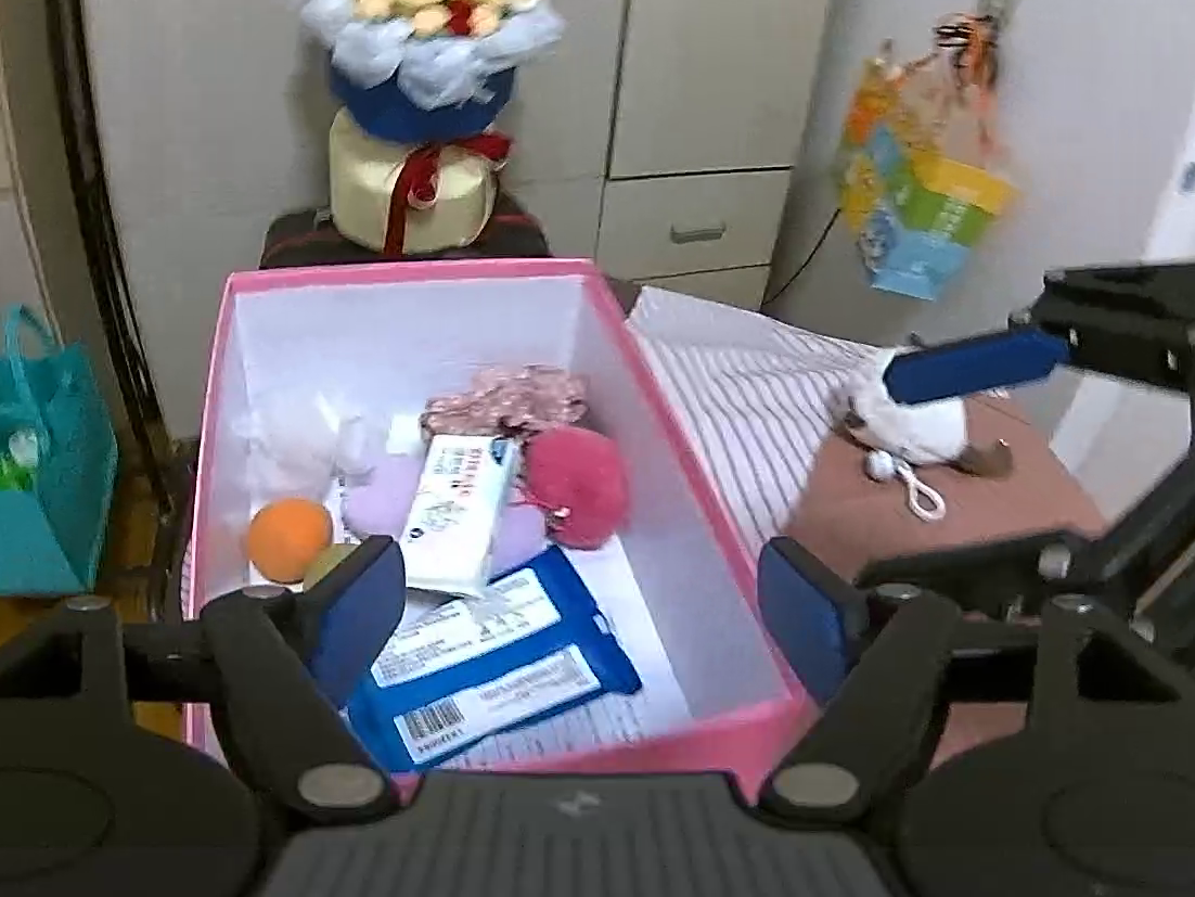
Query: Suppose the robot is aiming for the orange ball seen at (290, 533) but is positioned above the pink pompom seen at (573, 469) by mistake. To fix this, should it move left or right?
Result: Left.
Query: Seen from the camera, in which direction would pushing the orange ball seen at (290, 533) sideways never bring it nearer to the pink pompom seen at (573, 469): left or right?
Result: Left.
